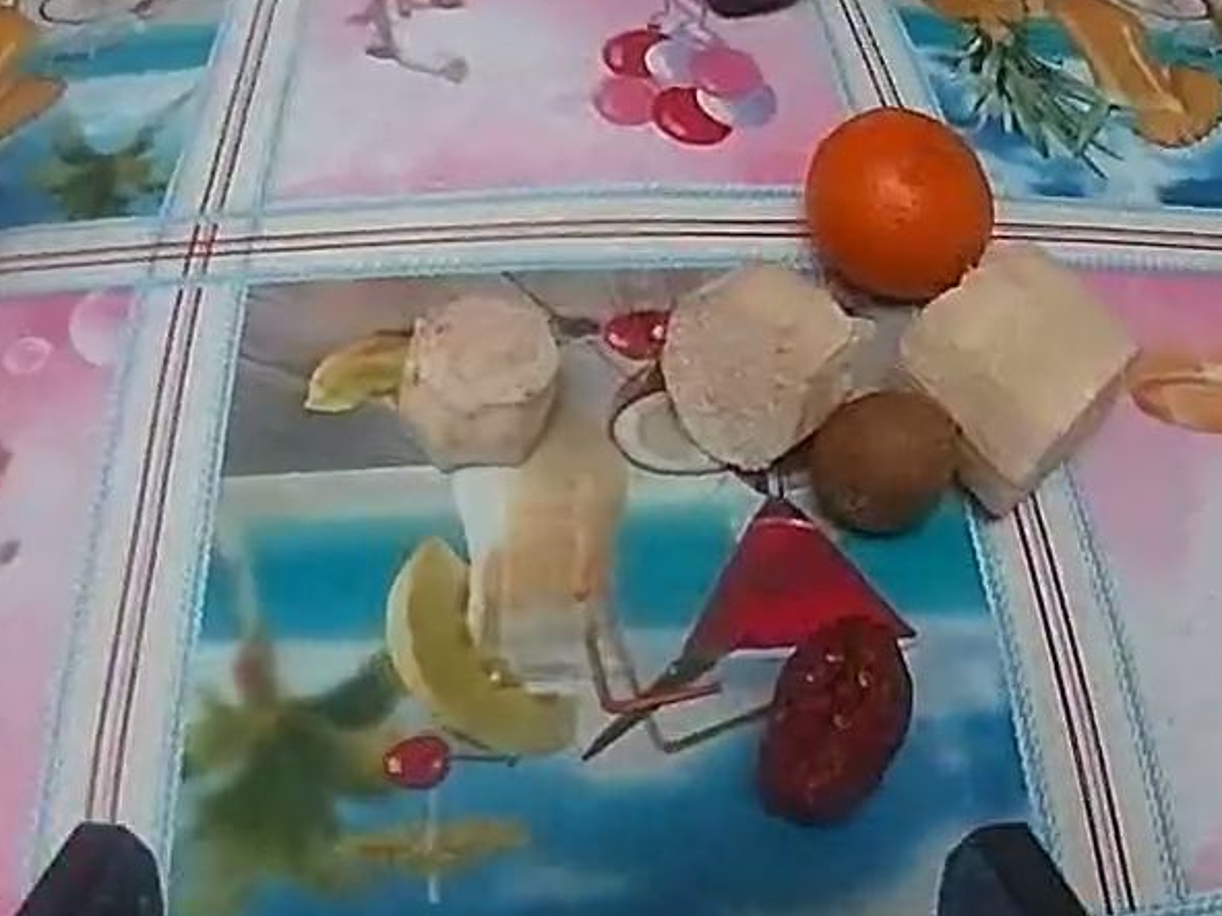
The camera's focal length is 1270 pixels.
the dark red date real width (cm) ... 1.9
the dark red date estimated length (cm) ... 3.0
proximity winner the dark red date vs the dull orange round citrus @ (892, 185) ... dark red date
